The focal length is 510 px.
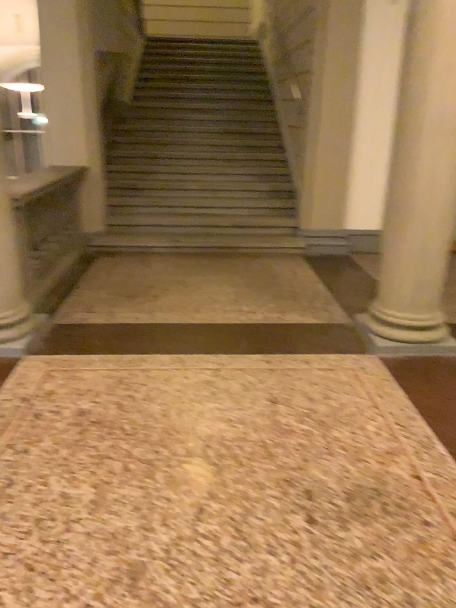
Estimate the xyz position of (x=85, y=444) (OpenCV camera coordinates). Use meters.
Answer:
(-0.62, 0.65, 2.24)

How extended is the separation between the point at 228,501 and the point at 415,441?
37.4 inches

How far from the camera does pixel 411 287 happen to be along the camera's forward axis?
10.5 ft

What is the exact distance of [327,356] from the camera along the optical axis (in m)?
3.12

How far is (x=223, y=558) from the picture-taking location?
66.4 inches

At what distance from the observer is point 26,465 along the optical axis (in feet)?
6.89

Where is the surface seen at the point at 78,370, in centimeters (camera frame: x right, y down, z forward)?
(-84, 41, 287)

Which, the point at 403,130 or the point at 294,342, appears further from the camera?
the point at 294,342

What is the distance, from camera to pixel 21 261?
4.01 m

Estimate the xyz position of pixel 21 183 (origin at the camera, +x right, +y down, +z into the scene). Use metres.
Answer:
(-1.72, -0.95, 4.23)

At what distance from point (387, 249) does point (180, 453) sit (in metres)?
1.85

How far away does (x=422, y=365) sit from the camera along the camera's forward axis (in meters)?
3.02

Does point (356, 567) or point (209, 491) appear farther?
point (209, 491)

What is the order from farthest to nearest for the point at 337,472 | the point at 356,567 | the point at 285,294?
1. the point at 285,294
2. the point at 337,472
3. the point at 356,567

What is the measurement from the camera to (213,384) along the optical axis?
9.09ft

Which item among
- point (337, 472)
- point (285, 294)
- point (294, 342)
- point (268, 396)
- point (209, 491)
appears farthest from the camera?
point (285, 294)

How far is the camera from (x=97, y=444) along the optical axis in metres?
2.24

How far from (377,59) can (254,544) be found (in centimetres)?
262

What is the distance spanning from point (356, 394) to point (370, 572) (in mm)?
1144

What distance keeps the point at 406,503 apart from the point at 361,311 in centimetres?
193

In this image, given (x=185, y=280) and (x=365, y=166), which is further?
(x=185, y=280)

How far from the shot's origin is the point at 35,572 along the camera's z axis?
63.7 inches

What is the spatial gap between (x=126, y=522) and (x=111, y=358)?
1322 millimetres
